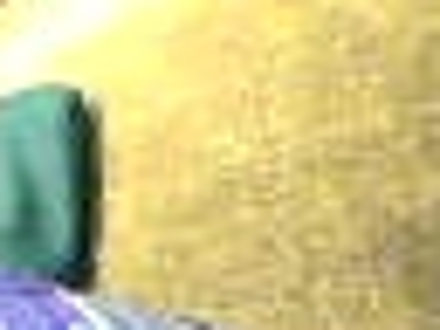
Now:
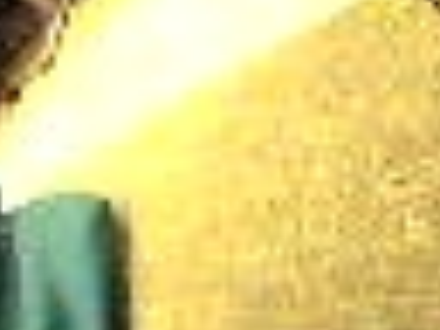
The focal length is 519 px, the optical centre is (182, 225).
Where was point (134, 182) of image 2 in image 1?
[106, 74]
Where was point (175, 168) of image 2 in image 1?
[147, 60]
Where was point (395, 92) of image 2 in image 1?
out of view
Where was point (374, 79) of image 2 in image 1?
out of view
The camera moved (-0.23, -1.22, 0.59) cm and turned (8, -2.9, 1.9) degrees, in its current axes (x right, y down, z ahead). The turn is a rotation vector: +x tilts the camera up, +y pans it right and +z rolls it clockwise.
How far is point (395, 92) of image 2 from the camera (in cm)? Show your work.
Same point in image 1: out of view, so can't triangulate
Estimated depth ~ 11.9 cm
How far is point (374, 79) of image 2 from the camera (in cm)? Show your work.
Same point in image 1: out of view, so can't triangulate
Estimated depth ~ 12.5 cm
